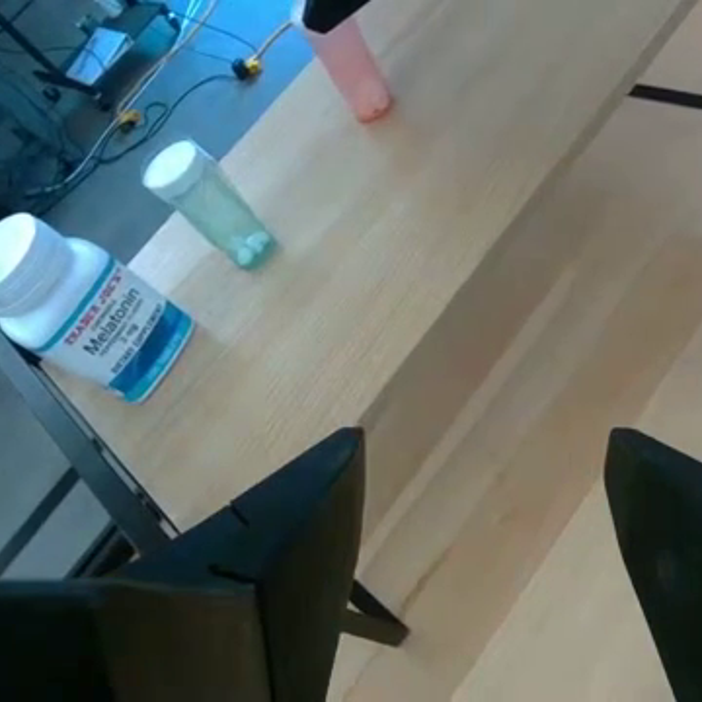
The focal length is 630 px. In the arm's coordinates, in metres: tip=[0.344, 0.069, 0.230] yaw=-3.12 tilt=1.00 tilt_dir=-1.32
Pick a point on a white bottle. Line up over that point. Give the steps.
White bottle: at (73, 305)
Going straight down, the gripper lands at: (620, 672)
Error right in the picture ~ -0.175 m
Error up in the picture ~ 0.113 m
Picture right, in the arm's axes = (cos(yaw), sin(yaw)) = (cos(-3.12), sin(-3.12)) = (-1.000, -0.022)
Picture up, in the arm's axes = (-sin(yaw), cos(yaw)) = (0.022, -1.000)
Move = error right * picture right + error up * picture up = -0.175 * (-1.000, -0.022) + 0.113 * (0.022, -1.000) = (0.177, -0.109) m
New position = tip + move = (0.344, 0.069) + (0.177, -0.109) = (0.521, -0.040) m
Length of the move = sqrt(0.177**2 + (-0.109)**2) = 0.208 m
Lined up before moving (within 0.02 m)? 0.208 >= 0.02, so no
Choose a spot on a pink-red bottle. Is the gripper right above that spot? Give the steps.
Pink-red bottle: at (340, 47)
Going straight down, the gripper lands at: (620, 672)
Error right in the picture ~ -0.067 m
Error up in the picture ~ 0.240 m
Picture right, in the arm's axes = (cos(yaw), sin(yaw)) = (cos(-3.12), sin(-3.12)) = (-1.000, -0.022)
Picture up, in the arm's axes = (-sin(yaw), cos(yaw)) = (0.022, -1.000)
Move = error right * picture right + error up * picture up = -0.067 * (-1.000, -0.022) + 0.240 * (0.022, -1.000) = (0.072, -0.239) m
New position = tip + move = (0.344, 0.069) + (0.072, -0.239) = (0.416, -0.170) m
Length of the move = sqrt(0.072**2 + (-0.239)**2) = 0.250 m
Lined up (within 0.02 m)? 0.250 >= 0.02, so no
